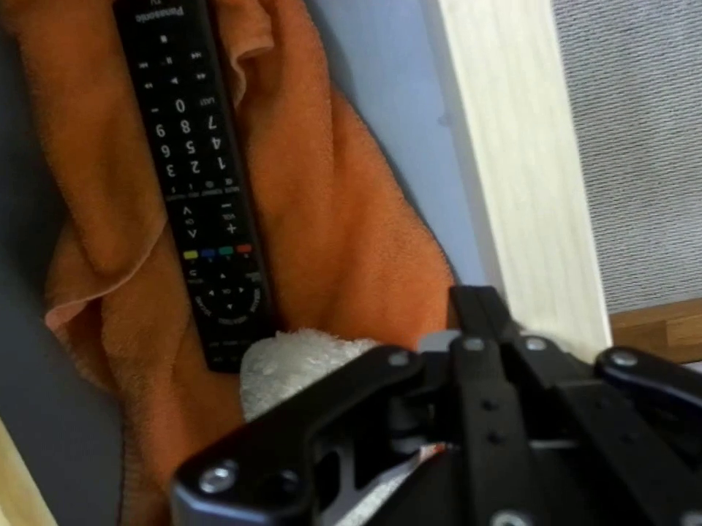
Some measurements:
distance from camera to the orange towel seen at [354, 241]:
30.6cm.
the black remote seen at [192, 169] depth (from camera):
29.1cm.
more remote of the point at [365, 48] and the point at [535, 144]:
The point at [365, 48].
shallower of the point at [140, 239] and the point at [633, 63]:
The point at [140, 239].
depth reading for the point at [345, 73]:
30.4cm.
